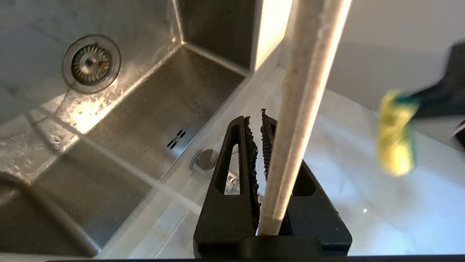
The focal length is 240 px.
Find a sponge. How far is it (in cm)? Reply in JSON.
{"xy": [399, 106], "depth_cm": 21.5}
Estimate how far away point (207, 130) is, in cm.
51.5
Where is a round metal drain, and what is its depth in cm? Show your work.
Pixel: (92, 57)
Edges: (62, 64), (120, 64)
Apparent size = 120 - 62 = 58 px
Actual size ~ 10.9 cm
Distance from the camera = focal length * actual size / apparent size = 240 * 10.9 / 58 = 45.1 cm
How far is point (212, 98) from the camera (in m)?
0.552
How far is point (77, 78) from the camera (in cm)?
42.6
